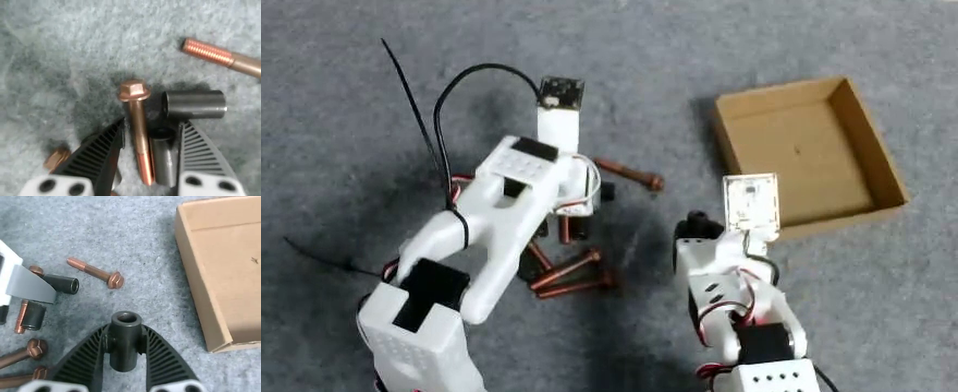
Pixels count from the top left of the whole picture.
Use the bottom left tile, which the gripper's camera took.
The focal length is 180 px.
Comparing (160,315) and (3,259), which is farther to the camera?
(160,315)

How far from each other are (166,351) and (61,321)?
0.130m

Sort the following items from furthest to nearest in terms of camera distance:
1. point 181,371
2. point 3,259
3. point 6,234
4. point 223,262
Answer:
1. point 6,234
2. point 223,262
3. point 3,259
4. point 181,371

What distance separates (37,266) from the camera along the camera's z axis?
0.673ft

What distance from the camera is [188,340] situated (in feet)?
0.569

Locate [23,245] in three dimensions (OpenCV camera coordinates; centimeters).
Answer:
(-14.3, -6.2, 23.7)

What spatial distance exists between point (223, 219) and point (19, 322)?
254 mm

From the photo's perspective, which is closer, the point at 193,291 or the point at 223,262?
the point at 193,291

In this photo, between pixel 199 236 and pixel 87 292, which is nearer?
pixel 87 292

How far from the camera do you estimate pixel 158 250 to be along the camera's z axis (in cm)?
22.4

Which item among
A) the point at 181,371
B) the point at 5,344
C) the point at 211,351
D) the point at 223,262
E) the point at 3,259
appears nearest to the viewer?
the point at 181,371

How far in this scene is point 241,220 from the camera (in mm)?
229

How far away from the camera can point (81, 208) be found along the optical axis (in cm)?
26.5

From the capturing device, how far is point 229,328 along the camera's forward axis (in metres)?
0.175

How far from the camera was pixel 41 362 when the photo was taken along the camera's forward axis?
0.170 m

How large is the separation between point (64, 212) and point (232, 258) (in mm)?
230

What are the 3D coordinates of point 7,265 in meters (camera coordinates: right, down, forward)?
(-0.092, -0.021, 0.134)

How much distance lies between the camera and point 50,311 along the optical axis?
0.635 ft

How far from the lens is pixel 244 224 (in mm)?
234

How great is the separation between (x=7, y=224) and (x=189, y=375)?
29.9 cm

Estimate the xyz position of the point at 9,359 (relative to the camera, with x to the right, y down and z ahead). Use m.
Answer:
(-0.113, 0.058, 0.164)

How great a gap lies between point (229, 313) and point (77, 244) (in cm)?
19.3

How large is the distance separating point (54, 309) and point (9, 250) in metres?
0.078
